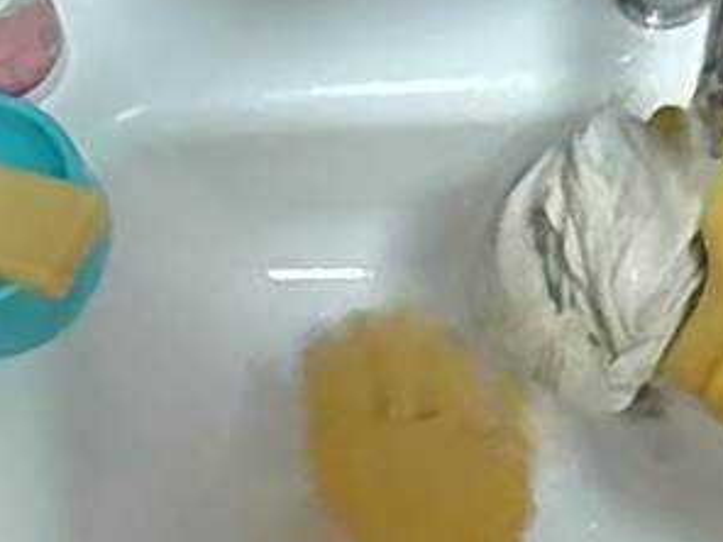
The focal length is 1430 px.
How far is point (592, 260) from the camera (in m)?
0.58
